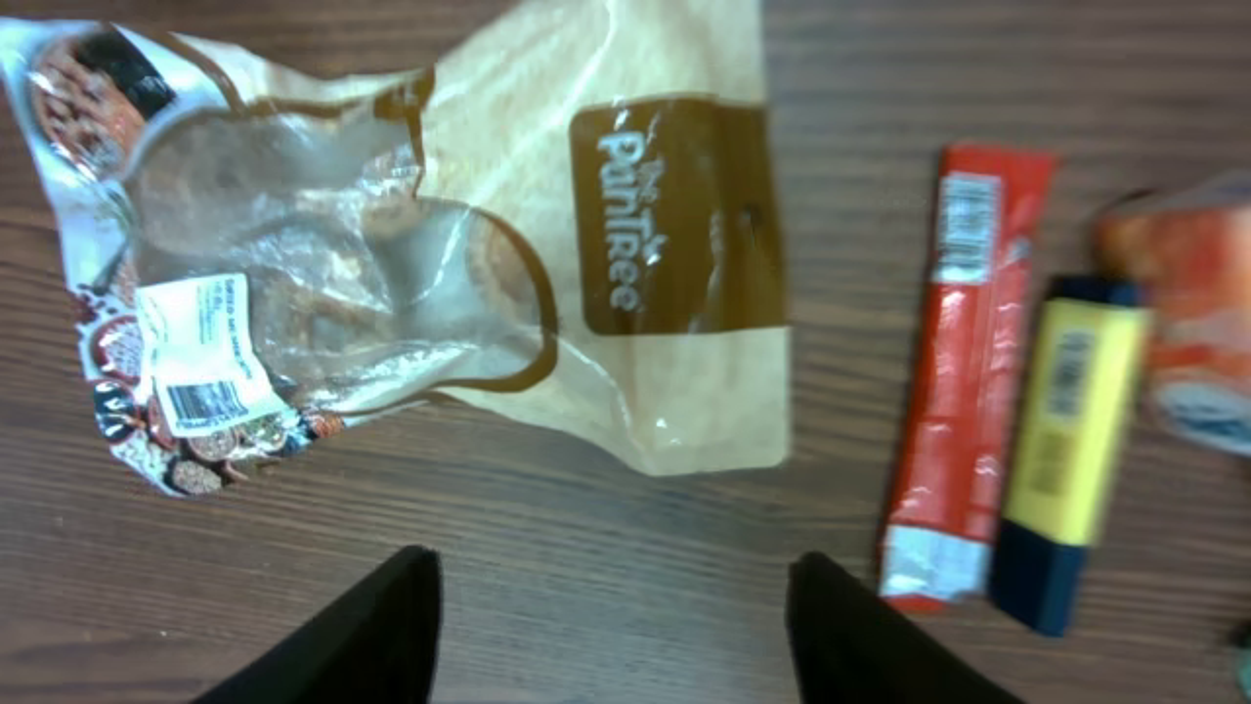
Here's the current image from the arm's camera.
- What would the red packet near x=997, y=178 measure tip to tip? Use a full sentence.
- The actual length of the red packet near x=997, y=178 is close to 15.3 centimeters.
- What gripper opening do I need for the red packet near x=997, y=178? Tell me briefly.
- The red packet near x=997, y=178 has a width of 3.1 centimeters.
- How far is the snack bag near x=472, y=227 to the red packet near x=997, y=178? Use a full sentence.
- The distance of the snack bag near x=472, y=227 from the red packet near x=997, y=178 is about 16.2 centimeters.
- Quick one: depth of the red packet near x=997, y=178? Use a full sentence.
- The distance between the lens and the red packet near x=997, y=178 is 19.3 centimeters.
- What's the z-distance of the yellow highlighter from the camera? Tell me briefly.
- The yellow highlighter sits 18.6 centimeters from the camera.
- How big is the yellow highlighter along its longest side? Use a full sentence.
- The object referred to as the yellow highlighter is roughly 11.3 centimeters long.
